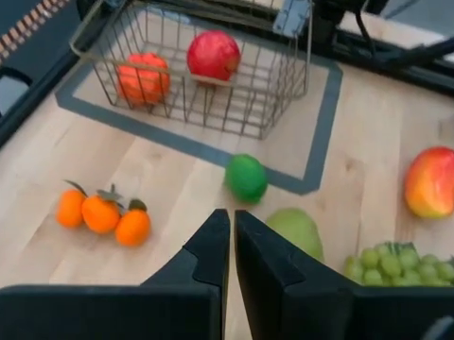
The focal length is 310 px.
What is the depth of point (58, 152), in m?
0.421
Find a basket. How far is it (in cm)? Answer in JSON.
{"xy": [239, 105], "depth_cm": 48.6}
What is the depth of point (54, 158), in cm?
41.6
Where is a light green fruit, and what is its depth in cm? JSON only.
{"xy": [289, 221], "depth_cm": 32.4}
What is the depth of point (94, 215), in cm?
33.2
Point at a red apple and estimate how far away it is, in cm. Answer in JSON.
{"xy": [214, 52], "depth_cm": 45.1}
